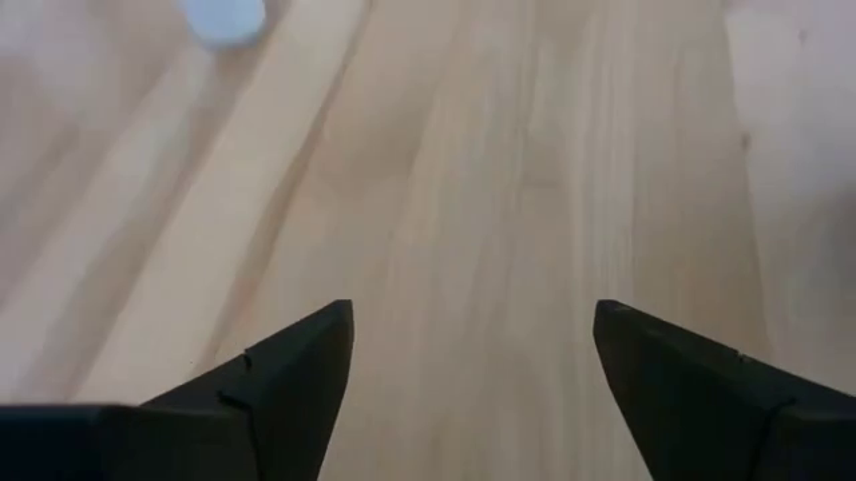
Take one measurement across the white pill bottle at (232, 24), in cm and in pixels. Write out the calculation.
Actual size ≈ 3.7 cm
Edges: (189, 24), (264, 24)
Size in the image = 264 - 189 = 75 px
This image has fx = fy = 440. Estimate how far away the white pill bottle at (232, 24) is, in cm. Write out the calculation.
Distance from the camera = focal length · actual size / size in the image = 440 · 3.7 / 75 = 21.7 cm
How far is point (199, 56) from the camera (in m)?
0.227
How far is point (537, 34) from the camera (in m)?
0.228
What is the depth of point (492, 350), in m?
0.154
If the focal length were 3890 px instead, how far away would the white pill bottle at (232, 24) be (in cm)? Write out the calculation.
Distance from the camera = focal length · actual size / size in the image = 3890 · 3.7 / 75 = 191.9 cm
